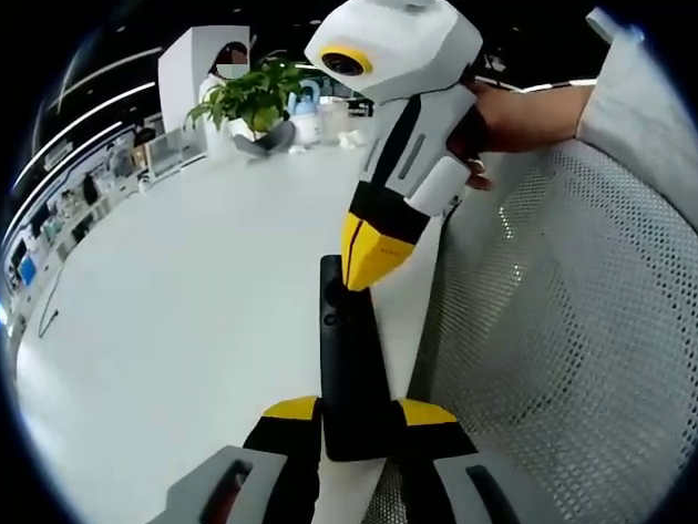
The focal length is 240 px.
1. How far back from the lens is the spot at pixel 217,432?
Approximately 99 mm
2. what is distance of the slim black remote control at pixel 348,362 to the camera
Approximately 119 mm
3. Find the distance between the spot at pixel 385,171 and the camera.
Approximately 124 mm
